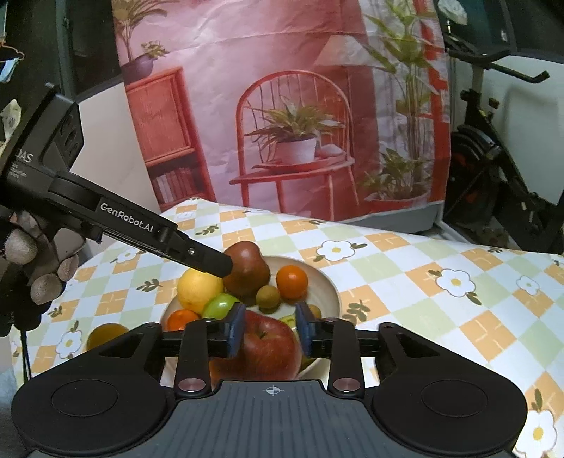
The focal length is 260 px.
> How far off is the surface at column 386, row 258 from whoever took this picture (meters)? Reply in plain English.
In this image, the depth of the surface at column 386, row 258 is roughly 0.339 m.
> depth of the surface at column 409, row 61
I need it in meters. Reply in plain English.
Seen from the camera, the surface at column 409, row 61 lies at a depth of 0.717 m.
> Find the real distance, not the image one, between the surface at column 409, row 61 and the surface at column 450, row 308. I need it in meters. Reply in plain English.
In the real scene, the surface at column 409, row 61 and the surface at column 450, row 308 are separated by 0.971 m, point to point.
